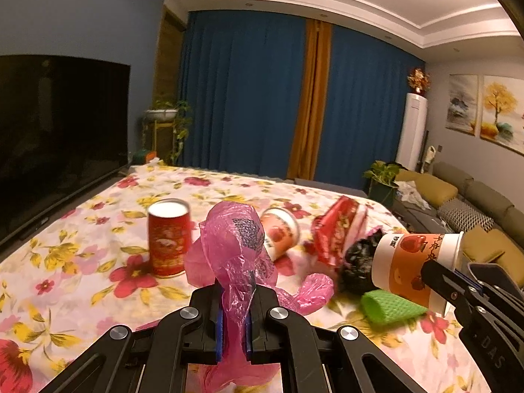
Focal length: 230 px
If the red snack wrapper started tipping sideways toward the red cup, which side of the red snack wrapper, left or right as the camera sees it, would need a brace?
left
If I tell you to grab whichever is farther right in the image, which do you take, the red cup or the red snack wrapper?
the red snack wrapper
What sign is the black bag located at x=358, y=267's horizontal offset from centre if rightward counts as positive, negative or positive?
positive
